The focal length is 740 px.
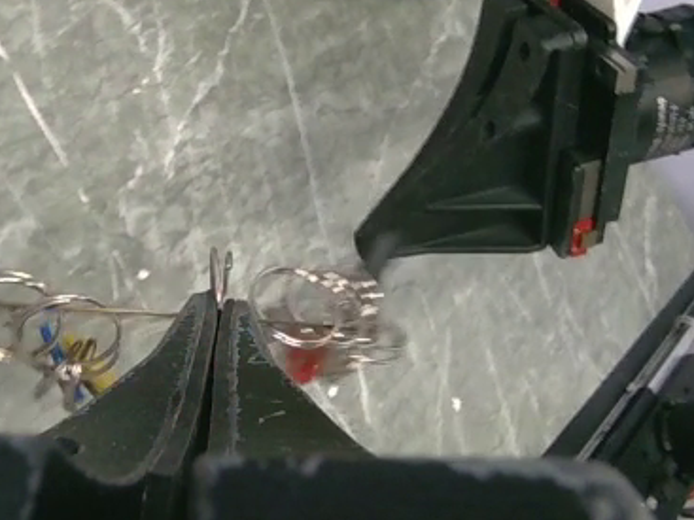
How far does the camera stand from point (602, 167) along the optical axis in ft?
0.962

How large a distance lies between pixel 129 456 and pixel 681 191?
0.889 meters

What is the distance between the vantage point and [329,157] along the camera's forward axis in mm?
537

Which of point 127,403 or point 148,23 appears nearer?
point 127,403

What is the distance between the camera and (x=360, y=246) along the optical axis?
0.330m

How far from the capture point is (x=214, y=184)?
18.37 inches

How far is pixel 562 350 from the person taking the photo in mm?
627

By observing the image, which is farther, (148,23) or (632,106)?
(148,23)

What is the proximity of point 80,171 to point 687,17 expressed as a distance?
1.015 feet

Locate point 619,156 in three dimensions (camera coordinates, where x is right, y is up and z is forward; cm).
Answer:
(10.1, 3.9, 29.0)

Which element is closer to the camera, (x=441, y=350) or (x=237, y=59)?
(x=237, y=59)

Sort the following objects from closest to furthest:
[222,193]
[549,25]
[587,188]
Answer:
[549,25] < [587,188] < [222,193]

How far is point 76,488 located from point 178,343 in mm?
74

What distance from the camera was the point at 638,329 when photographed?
2.309ft

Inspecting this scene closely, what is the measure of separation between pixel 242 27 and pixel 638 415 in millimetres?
451

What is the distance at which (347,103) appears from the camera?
56.5 cm

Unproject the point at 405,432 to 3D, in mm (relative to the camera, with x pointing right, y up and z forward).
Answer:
(37, -113, 500)

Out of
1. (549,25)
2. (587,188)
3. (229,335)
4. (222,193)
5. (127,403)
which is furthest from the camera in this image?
(222,193)

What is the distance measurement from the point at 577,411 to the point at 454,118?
37.6 cm

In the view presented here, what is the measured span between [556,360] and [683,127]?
346 mm

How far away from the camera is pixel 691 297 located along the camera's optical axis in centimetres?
78.3

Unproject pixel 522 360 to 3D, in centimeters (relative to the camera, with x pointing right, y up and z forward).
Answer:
(13.3, -7.7, 59.4)

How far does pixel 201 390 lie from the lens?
0.096 m
